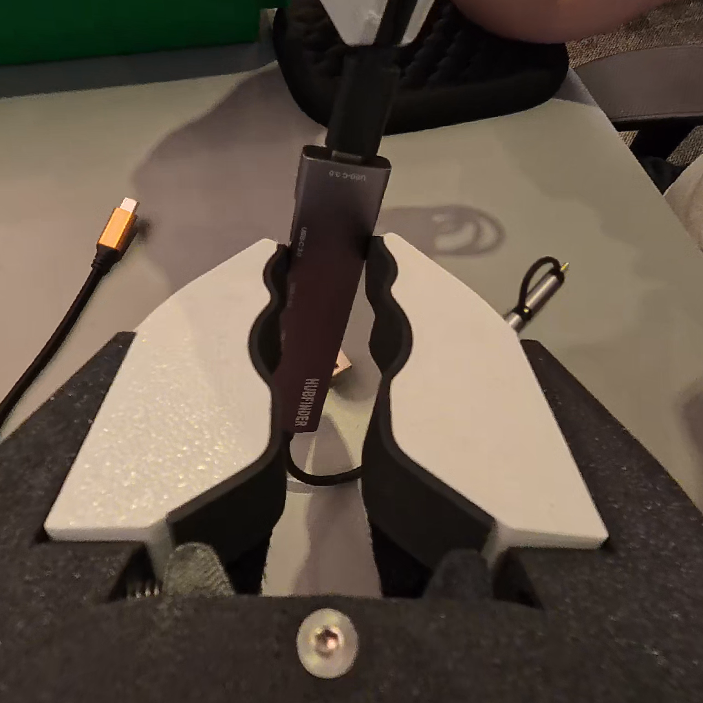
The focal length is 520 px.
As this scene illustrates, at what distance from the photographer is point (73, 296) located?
24.4cm

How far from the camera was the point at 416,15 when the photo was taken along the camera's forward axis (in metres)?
0.099

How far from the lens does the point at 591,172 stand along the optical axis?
30.5 cm

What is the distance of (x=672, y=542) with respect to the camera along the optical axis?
0.221 ft

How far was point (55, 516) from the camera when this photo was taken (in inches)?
2.60

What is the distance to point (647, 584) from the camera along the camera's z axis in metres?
0.063

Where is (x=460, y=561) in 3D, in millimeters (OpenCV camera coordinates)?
(12, 23, 64)

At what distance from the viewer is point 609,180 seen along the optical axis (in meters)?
0.304

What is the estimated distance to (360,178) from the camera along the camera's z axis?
0.120 m

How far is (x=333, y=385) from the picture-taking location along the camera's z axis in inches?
9.70
